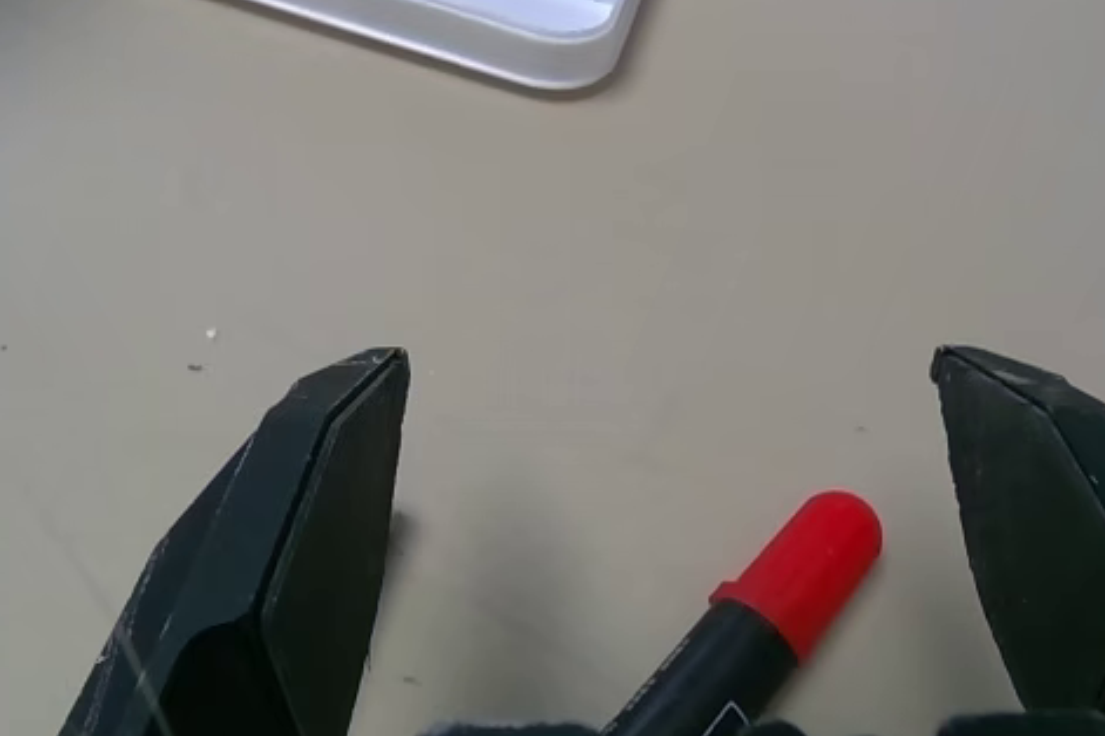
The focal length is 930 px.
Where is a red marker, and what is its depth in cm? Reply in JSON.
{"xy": [801, 575], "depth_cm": 15.8}
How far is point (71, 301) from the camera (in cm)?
17.7
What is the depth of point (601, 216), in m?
0.20
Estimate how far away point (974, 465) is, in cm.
10.7
